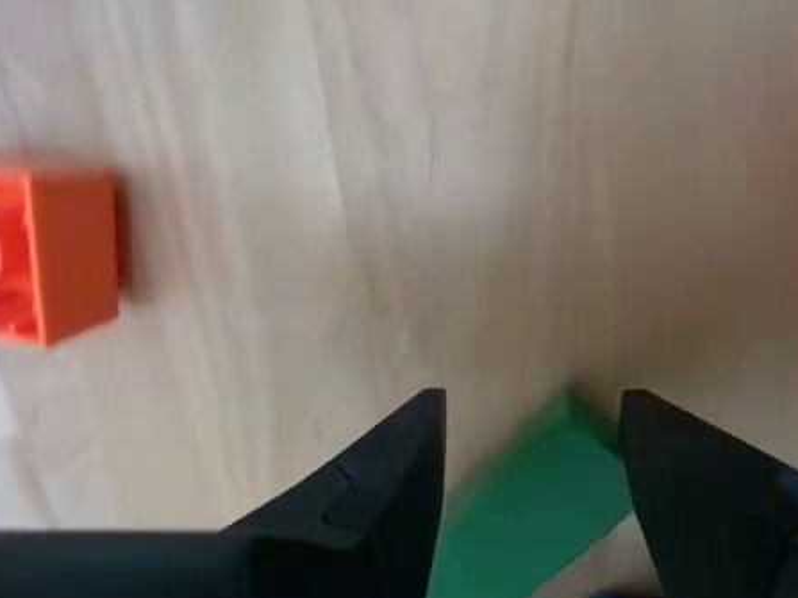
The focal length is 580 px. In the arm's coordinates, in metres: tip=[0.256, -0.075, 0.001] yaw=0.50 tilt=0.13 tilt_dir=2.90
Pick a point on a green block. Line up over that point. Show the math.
Green block: pixel (527, 514)
Going straight down, the gripper lands at: (533, 398)
Gap right in the image: about 0.000 m
Gap up in the image: about -0.023 m
Image right, in the arm's axes = (cos(yaw), sin(yaw)) = (cos(0.50), sin(0.50)) = (0.878, 0.479)
Image up, in the arm's axes = (-sin(yaw), cos(yaw)) = (-0.479, 0.878)
Move = gap right * image right + gap up * image up = 0.000 * (0.878, 0.479) + (-0.023) * (-0.479, 0.878) = (0.011, -0.020) m
New position = tip + move = (0.256, -0.075) + (0.011, -0.020) = (0.267, -0.095) m
Distance to move = sqrt(0.011^2 + (-0.020)^2) = 0.023 m
Lined up before the move (within 0.02 m)? 0.023 >= 0.02, so no
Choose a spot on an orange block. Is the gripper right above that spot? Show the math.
Orange block: pixel (11, 247)
Going straight down, the gripper lands at: (533, 398)
Gap right in the image: about -0.093 m
Gap up in the image: about 0.034 m
Image right, in the arm's axes = (cos(yaw), sin(yaw)) = (cos(0.50), sin(0.50)) = (0.878, 0.479)
Image up, in the arm's axes = (-sin(yaw), cos(yaw)) = (-0.479, 0.878)
Move = gap right * image right + gap up * image up = -0.093 * (0.878, 0.479) + 0.034 * (-0.479, 0.878) = (-0.098, -0.015) m
New position = tip + move = (0.256, -0.075) + (-0.098, -0.015) = (0.158, -0.090) m
Distance to move = sqrt((-0.098)^2 + (-0.015)^2) = 0.099 m
Lined up (within 0.02 m)? 0.099 >= 0.02, so no
